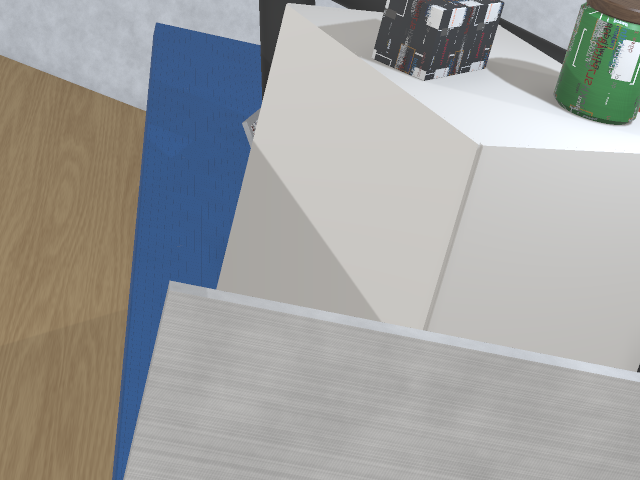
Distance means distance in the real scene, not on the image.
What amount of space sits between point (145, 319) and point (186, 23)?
138.36 inches

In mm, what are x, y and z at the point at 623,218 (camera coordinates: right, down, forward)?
(306, -22, 1685)

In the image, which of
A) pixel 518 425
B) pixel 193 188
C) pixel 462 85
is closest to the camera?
pixel 518 425

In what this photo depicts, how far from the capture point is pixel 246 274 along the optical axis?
1.924m

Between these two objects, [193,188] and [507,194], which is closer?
[507,194]

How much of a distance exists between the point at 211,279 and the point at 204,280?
0.042 ft

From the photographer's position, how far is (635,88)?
1714 millimetres

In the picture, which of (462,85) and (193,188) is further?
(193,188)

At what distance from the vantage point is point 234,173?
8.981 feet

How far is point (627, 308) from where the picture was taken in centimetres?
174.9

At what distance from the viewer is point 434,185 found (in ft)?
5.289

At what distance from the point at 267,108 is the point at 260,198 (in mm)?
102

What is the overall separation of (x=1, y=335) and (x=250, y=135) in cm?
169.9

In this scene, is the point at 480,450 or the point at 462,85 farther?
the point at 462,85

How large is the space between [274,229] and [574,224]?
372 mm

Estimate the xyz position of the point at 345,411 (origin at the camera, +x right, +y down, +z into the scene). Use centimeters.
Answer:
(2.3, 15.2, 148.4)

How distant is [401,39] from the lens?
5.610 ft

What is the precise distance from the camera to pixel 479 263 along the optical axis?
63.69 inches

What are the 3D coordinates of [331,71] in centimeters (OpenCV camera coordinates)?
(1.2, -17.9, 177.3)

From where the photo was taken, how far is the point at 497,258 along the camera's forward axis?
64.02 inches

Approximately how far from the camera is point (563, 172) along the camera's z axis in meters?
1.617

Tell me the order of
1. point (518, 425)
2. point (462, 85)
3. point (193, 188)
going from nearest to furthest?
point (518, 425) < point (462, 85) < point (193, 188)

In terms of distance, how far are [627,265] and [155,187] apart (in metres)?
1.052
